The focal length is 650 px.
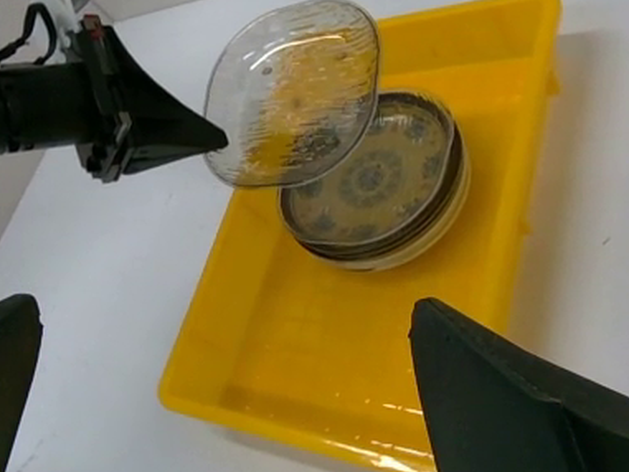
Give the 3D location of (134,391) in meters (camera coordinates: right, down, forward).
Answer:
(-0.168, 0.146, 0.593)

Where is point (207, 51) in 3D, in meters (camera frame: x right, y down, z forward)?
(-0.137, -0.235, 0.813)

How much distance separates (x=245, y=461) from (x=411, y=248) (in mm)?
208

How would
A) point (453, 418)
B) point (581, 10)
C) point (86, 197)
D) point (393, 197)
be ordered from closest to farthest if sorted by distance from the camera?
point (453, 418), point (393, 197), point (581, 10), point (86, 197)

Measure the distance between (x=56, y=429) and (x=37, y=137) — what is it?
13.44 inches

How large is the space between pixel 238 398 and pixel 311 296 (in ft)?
0.339

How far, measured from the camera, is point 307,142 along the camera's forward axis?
451mm

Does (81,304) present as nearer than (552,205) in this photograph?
No

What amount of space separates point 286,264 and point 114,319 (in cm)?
20.7

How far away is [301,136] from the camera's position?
455 millimetres

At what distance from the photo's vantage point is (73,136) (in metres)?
0.422

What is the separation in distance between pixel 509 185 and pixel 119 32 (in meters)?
0.750

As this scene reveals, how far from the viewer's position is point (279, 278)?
571 mm

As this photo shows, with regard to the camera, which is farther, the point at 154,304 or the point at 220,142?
the point at 154,304

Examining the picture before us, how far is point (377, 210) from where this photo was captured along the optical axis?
50.7cm

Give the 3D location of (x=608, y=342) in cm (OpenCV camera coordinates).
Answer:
(18.0, 6.6, 41.9)

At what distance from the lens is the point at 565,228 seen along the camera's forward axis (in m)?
0.469

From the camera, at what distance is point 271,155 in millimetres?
462

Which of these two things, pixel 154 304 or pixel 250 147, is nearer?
pixel 250 147

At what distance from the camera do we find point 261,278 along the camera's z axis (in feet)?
1.881

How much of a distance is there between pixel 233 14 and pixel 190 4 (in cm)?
10.6

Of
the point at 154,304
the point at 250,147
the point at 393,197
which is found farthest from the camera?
the point at 154,304

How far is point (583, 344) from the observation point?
42.6 cm
